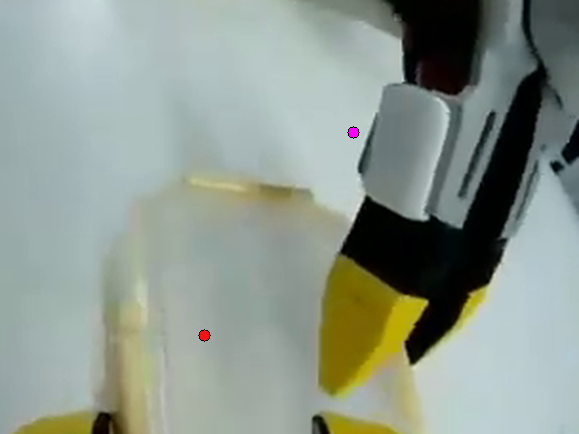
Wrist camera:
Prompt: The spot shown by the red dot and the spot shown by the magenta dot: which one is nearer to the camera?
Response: The spot shown by the red dot.

